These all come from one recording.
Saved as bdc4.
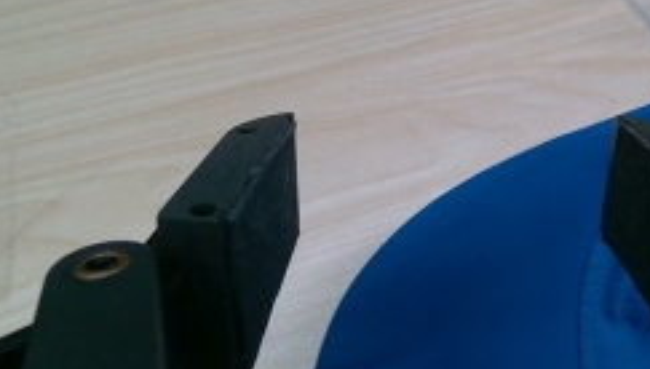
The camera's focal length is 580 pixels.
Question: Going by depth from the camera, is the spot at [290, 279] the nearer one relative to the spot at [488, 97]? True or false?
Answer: true

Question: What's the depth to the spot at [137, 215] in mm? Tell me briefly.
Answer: Roughly 204 millimeters from the viewpoint.

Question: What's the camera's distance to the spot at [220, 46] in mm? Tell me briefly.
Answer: 246 millimeters, roughly.

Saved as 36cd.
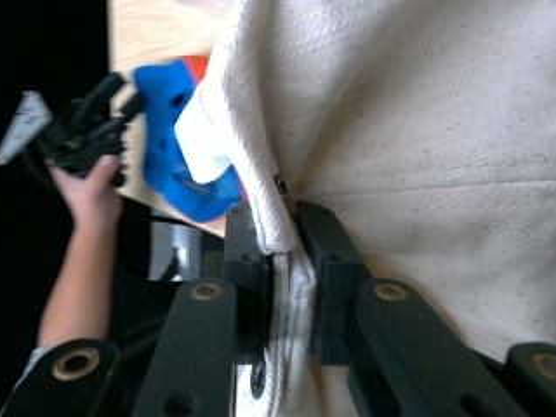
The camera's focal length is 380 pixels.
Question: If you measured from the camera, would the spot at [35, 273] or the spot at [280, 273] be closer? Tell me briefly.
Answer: The spot at [280, 273], by the look of it.

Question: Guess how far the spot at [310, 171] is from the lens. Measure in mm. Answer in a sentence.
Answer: It's 126 millimeters away.

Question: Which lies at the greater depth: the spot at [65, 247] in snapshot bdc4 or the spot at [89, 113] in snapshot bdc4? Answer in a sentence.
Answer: That would be the spot at [89, 113] in snapshot bdc4.

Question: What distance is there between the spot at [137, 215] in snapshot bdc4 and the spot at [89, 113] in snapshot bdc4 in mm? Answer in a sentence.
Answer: My estimate is 55 millimeters.

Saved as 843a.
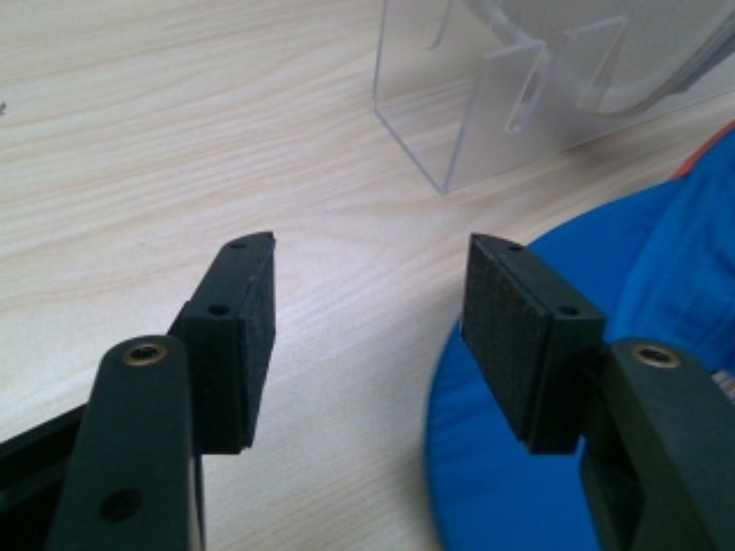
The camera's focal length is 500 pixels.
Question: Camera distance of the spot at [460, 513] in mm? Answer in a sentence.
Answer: The spot at [460, 513] sits about 147 millimeters away.

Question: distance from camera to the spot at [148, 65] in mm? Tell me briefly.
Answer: 260 millimeters from the camera.

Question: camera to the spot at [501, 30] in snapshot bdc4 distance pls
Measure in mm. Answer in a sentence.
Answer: It's about 229 millimeters away.

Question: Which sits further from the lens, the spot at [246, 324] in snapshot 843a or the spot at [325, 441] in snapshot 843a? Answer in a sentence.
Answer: The spot at [325, 441] in snapshot 843a is more distant.

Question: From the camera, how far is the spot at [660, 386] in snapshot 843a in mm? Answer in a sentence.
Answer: The spot at [660, 386] in snapshot 843a sits about 68 millimeters away.

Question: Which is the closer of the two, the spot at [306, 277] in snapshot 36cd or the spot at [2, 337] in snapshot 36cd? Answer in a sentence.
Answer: The spot at [306, 277] in snapshot 36cd is the nearer one.

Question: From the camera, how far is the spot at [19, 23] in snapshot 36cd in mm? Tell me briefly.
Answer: 955 millimeters.

